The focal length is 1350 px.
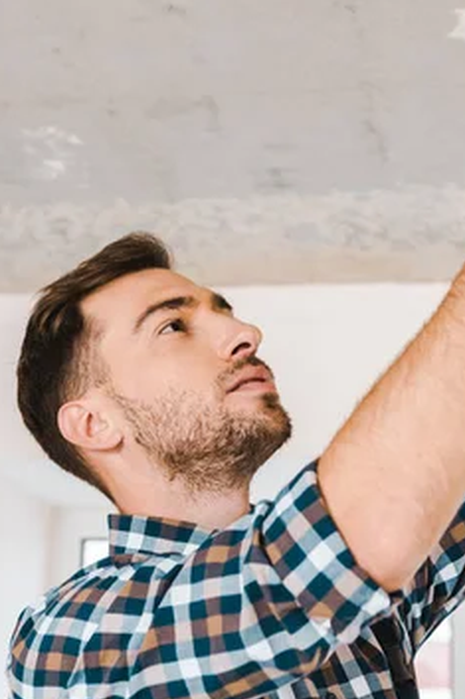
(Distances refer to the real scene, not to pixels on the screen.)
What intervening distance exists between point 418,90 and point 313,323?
2.47 feet

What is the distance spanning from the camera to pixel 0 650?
8.58ft

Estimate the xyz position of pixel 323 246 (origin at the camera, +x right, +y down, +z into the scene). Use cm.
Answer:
(16, -19, 243)

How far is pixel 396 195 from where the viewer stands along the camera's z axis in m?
2.22

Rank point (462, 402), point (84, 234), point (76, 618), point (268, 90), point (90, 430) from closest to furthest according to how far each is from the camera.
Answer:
point (462, 402) < point (76, 618) < point (90, 430) < point (268, 90) < point (84, 234)

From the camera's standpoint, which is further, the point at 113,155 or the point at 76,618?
the point at 113,155

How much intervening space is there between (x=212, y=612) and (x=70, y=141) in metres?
1.23

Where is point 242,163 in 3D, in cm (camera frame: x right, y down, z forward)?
(2, -30, 214)

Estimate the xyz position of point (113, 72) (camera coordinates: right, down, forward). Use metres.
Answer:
(-0.17, -0.39, 1.87)

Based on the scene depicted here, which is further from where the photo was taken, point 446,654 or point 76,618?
point 446,654

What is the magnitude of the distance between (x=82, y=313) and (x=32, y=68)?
486 millimetres

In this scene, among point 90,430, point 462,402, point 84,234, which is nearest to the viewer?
point 462,402

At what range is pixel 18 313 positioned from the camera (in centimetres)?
265

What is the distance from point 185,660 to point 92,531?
1.91m

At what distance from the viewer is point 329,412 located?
2492 millimetres

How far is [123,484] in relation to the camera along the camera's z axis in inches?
57.4

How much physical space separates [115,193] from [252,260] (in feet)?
1.15

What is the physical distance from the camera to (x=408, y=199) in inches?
88.1

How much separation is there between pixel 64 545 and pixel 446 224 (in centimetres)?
112

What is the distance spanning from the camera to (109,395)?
1.48m

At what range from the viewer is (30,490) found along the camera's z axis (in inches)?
110

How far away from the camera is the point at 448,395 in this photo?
90 centimetres
